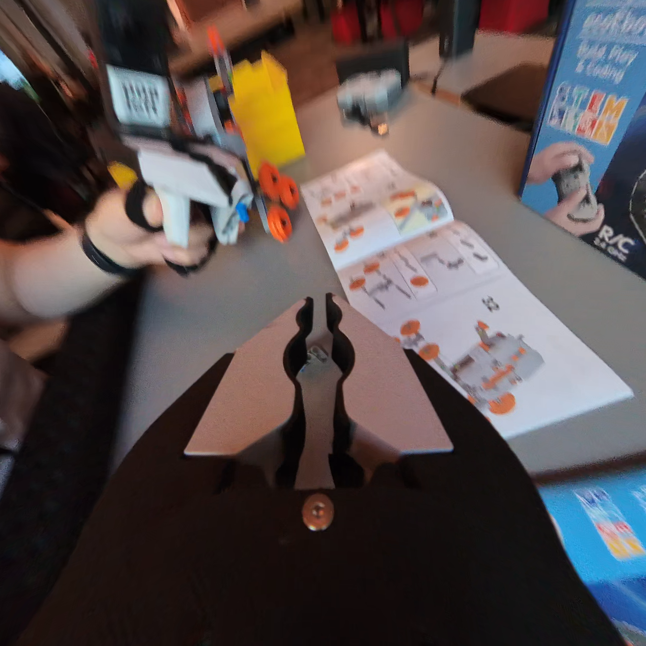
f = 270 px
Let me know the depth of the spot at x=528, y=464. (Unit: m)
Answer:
0.147 m
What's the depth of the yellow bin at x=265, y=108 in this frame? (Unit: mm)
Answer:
380 mm
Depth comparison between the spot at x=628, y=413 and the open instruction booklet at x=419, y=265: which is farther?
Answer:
the open instruction booklet at x=419, y=265
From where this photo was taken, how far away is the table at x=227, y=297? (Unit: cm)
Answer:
30.5 cm
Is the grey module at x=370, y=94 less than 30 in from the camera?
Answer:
yes
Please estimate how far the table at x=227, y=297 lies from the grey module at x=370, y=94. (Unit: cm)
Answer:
39.2 cm
